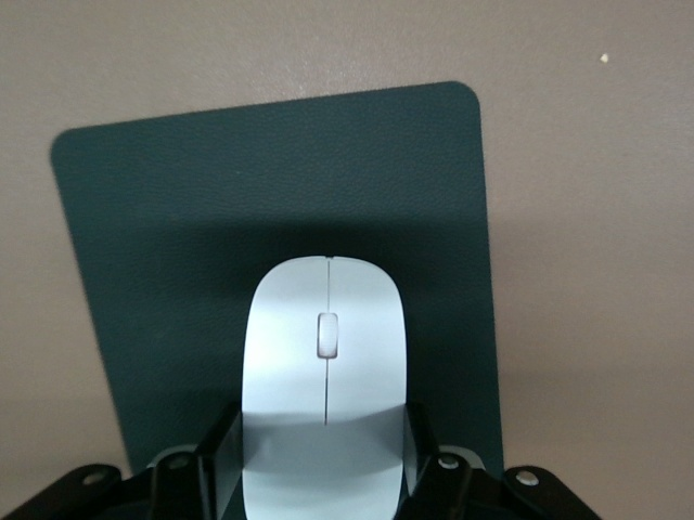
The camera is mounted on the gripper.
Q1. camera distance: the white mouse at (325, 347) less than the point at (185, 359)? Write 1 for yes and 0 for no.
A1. 1

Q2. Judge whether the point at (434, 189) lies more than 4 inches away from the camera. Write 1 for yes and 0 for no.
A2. 1

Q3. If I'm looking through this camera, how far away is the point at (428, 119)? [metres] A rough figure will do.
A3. about 0.16 metres

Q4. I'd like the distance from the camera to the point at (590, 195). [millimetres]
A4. about 171 millimetres

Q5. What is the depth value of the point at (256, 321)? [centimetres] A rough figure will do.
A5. about 15 centimetres

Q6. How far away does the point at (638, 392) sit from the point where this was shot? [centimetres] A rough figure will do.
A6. about 19 centimetres

